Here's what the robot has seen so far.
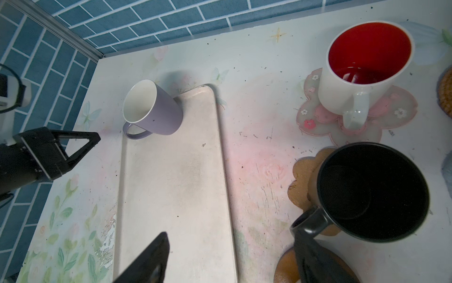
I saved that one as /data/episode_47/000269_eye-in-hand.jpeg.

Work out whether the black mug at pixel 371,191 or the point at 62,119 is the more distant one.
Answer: The point at 62,119 is more distant.
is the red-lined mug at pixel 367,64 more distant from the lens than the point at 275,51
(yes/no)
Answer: No.
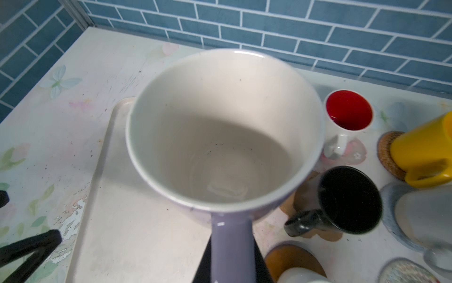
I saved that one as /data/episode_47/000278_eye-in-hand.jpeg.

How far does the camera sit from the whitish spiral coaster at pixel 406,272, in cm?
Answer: Looks like 25.8 cm.
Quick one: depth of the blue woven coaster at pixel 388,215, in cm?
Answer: Its depth is about 29.1 cm.
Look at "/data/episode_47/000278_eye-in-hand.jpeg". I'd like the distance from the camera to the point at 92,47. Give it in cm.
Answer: I'd say 51.3 cm.
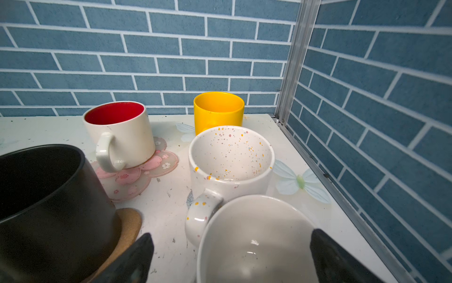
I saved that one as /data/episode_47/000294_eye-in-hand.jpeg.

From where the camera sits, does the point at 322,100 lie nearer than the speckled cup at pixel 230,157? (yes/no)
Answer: No.
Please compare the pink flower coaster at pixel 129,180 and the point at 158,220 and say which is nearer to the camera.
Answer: The point at 158,220, by the look of it.
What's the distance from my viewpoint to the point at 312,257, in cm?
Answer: Maybe 9.0 cm.
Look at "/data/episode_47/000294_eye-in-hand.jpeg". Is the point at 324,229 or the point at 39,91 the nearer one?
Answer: Going with the point at 324,229.
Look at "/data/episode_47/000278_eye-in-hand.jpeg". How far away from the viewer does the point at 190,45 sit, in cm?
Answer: 50.4 cm from the camera.
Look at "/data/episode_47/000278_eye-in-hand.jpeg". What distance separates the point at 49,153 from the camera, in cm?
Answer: Its depth is about 37.4 cm.
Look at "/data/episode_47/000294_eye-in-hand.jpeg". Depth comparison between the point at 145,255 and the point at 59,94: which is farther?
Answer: The point at 59,94, by depth.
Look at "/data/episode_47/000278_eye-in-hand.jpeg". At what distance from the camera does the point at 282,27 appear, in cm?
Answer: Approximately 39.7 cm.
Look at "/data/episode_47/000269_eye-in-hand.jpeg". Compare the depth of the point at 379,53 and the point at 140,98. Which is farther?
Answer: The point at 140,98 lies farther out.
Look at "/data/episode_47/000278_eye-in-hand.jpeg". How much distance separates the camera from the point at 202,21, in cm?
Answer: Looks like 45.0 cm.
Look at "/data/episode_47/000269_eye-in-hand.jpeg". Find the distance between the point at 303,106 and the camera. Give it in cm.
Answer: 28.7 cm.
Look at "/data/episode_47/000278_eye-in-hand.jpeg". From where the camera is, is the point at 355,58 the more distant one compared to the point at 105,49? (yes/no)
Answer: No.
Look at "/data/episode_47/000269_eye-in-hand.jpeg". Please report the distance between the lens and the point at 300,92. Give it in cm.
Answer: Depth: 29.6 cm.
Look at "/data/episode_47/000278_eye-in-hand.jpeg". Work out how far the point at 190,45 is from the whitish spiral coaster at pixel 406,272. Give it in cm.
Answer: Around 68.5 cm.
